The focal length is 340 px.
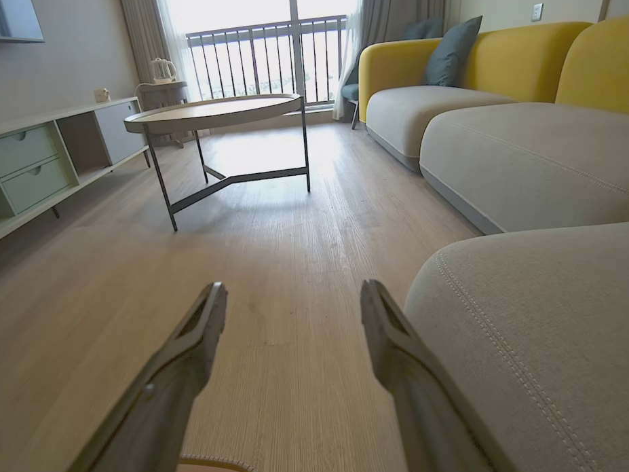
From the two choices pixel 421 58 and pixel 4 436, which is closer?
pixel 4 436

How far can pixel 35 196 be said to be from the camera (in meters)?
1.351

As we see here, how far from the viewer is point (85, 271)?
3.888 ft

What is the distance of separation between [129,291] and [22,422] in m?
0.456

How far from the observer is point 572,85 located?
1.339 meters

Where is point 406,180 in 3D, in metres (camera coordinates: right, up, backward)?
(0.447, 0.270, -1.683)

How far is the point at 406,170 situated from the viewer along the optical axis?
1809 mm

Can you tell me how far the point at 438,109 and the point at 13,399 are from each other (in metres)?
1.818

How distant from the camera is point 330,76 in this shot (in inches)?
134.03

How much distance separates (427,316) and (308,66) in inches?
134.28

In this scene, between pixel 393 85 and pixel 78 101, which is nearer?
pixel 78 101

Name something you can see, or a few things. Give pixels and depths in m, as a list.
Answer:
- seat (588, 332): 0.299 m

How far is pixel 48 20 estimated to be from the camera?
188.5 cm

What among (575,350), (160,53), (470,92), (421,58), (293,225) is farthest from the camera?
(160,53)

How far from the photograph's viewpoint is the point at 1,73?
1.547 meters

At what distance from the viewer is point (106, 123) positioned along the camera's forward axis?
6.102ft

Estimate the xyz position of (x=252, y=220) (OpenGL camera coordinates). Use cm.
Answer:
(-26.9, 6.7, -144.3)

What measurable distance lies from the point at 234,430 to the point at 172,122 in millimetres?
1037
